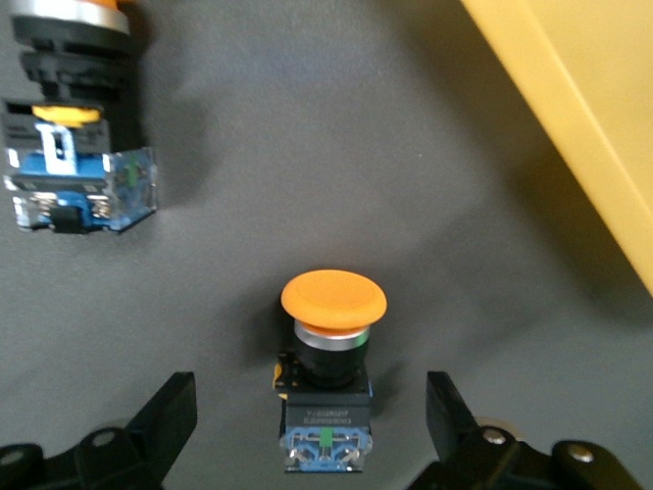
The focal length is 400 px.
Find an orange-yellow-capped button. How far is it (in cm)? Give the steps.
Pixel: (328, 300)
Edges: (282, 300), (386, 300)
Size in the image = 386 - 282 = 104 px
Actual size ≈ 3.9 cm
Depth = focal length × actual size / size in the image = 400 × 3.9 / 104 = 15.0 cm
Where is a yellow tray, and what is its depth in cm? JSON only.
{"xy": [576, 56], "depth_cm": 14.6}
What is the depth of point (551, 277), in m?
0.173
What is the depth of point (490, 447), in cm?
9.9
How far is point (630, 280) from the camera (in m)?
0.175
